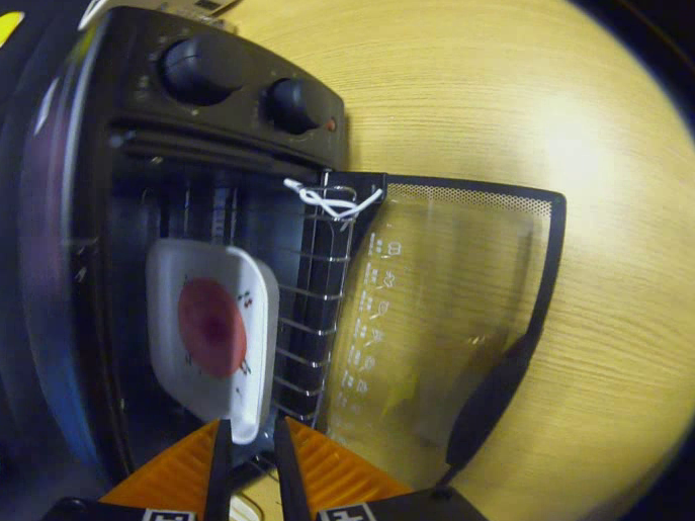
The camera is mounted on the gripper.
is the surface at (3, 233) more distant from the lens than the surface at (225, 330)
yes

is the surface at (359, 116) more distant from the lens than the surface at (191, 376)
yes

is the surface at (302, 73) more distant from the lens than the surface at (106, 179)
yes

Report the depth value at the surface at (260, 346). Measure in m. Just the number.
0.179

